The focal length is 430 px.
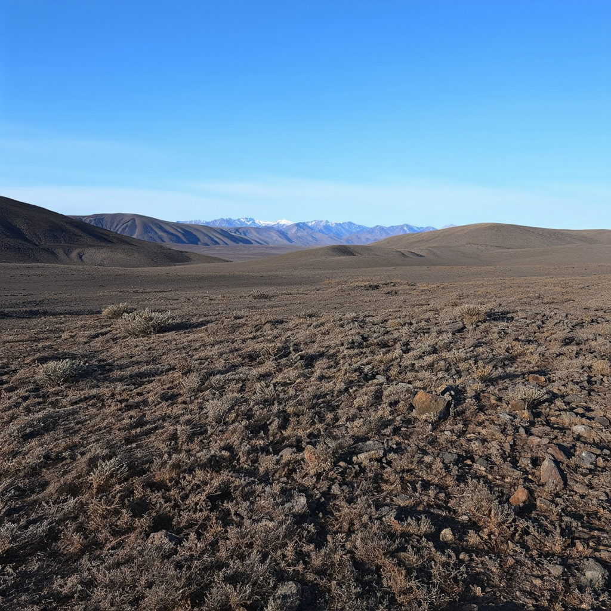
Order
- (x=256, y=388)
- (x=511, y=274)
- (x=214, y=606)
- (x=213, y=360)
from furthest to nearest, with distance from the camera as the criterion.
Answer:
(x=511, y=274) → (x=213, y=360) → (x=256, y=388) → (x=214, y=606)

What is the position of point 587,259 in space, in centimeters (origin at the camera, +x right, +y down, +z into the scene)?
(3961, -641, 6078)

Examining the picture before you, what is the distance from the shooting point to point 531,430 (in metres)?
5.04

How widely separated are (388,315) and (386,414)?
6.66 metres

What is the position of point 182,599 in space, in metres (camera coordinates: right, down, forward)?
(-0.84, 2.01, 2.96)

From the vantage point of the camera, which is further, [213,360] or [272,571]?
[213,360]

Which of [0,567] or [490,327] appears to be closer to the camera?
[0,567]

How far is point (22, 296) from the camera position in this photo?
22391mm

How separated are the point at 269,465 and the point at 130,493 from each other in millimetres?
1358

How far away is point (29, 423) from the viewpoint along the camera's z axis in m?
5.47

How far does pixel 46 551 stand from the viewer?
3449mm

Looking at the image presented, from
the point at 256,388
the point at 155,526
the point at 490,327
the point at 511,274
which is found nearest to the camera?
the point at 155,526

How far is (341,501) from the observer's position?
399cm

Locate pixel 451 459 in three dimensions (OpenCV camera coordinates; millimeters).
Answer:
(1547, 1629, 4570)

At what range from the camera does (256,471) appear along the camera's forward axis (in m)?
4.49

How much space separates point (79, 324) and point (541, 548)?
1259cm

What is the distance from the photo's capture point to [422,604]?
2908 millimetres

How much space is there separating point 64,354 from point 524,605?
28.7 ft

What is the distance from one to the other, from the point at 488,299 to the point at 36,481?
1474cm

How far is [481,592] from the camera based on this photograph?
303 cm

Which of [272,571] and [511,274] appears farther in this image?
[511,274]

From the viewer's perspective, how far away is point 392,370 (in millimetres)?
7047

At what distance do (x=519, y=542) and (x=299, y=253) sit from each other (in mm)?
74985
